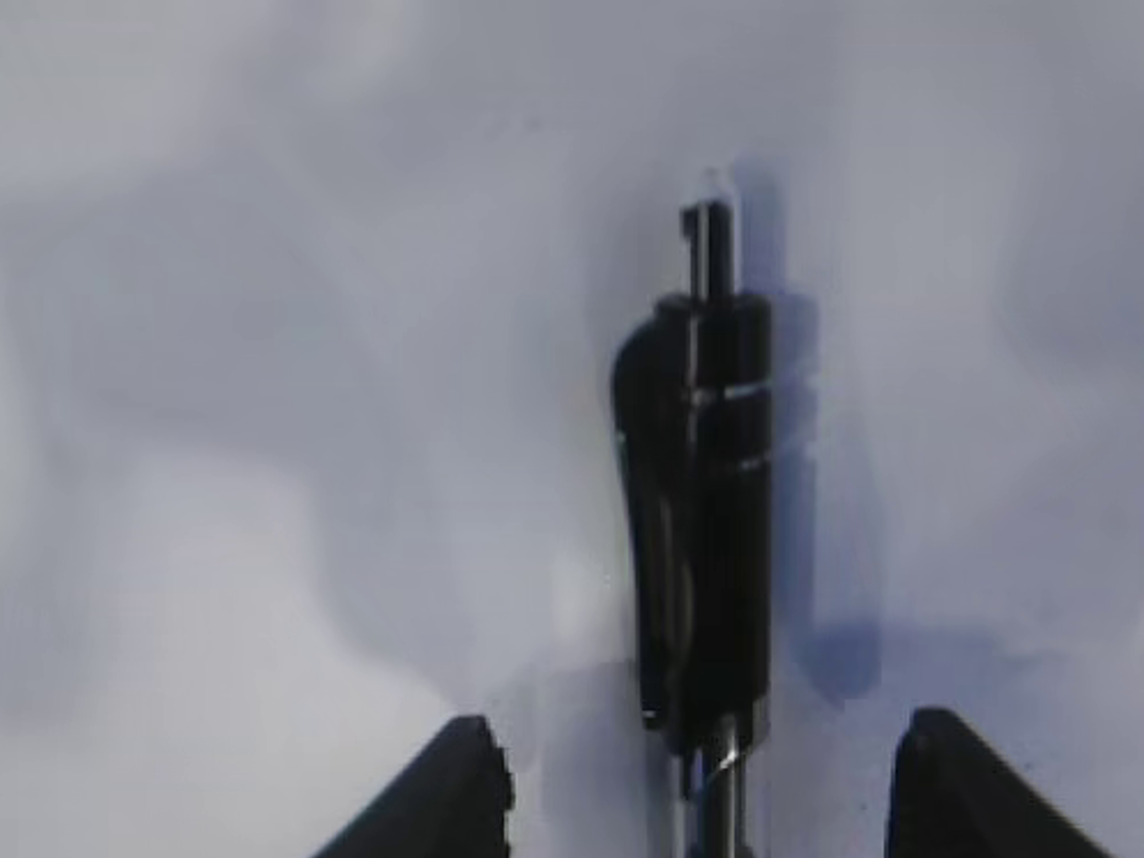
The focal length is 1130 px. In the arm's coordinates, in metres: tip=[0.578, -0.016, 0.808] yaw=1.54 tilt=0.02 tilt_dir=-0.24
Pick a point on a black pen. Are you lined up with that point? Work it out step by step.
Black pen: pixel (710, 691)
Where the gripper would land: (691, 744)
Error right in the picture ≈ 0.002 m
Error up in the picture ≈ 0.006 m
Picture right, in the arm's axes = (cos(yaw), sin(yaw)) = (cos(1.54), sin(1.54)) = (0.031, 1.000)
Picture up, in the arm's axes = (-sin(yaw), cos(yaw)) = (-1.000, 0.031)
Move = error right · picture right + error up · picture up = 0.002 · (0.031, 1.000) + 0.006 · (-1.000, 0.031) = (-0.006, 0.002) m
Goal = tip + move = (0.578, -0.016) + (-0.006, 0.002) = (0.572, -0.014) m
Length of the move = √((-0.006)² + 0.002²) = 0.006 m
Lined up (within 0.02 m)? 0.006 < 0.02, so yes
